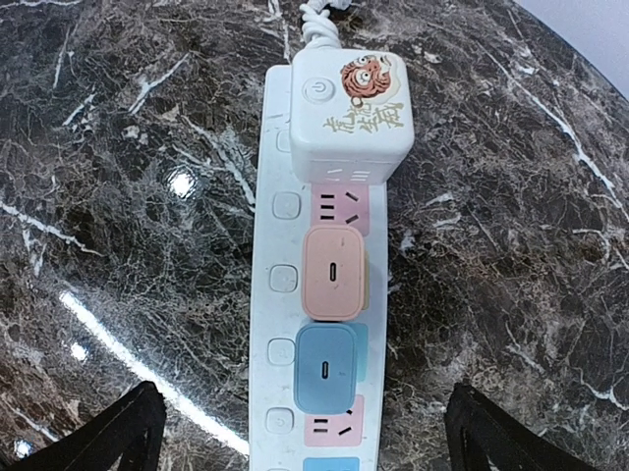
Going by the picture from the wrist, should the gripper shift up or shift down to point at the free pink socket located at (326, 431)? -> Down.
How far am I from the white power strip, measured at the fingertips? Roughly is fine. -> About 105 mm.
Relative to the hand, does the free pink socket located at (326, 431) fall on the left or right? -> Right.
how far in front of the tool tip is the free pink socket located at (326, 431), along the approach
Roughly is fine. -> About 46 mm.
